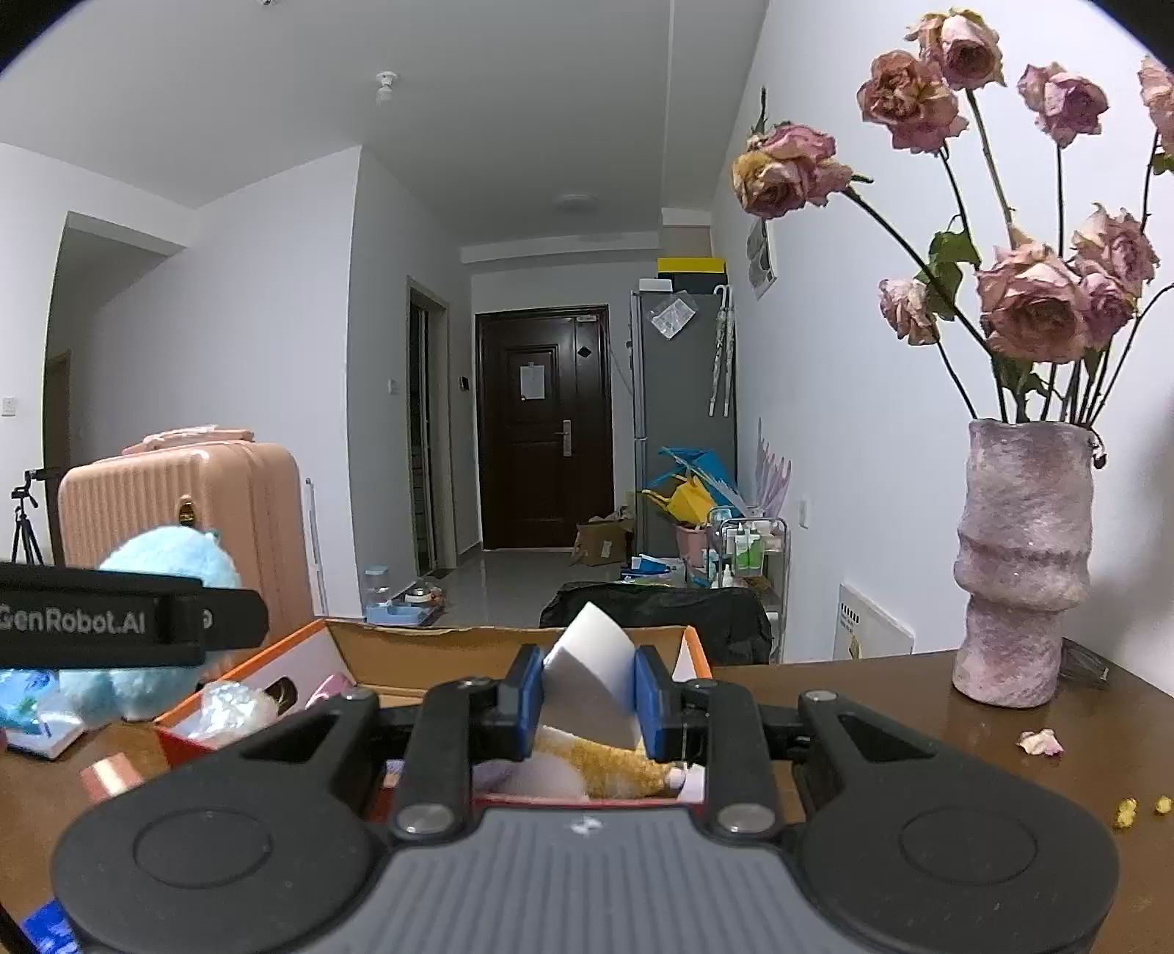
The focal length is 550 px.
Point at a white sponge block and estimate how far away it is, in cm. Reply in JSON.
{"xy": [591, 676], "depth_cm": 13.0}
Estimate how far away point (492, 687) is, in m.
0.10
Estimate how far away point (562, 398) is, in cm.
461.4
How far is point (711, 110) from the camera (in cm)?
200.7
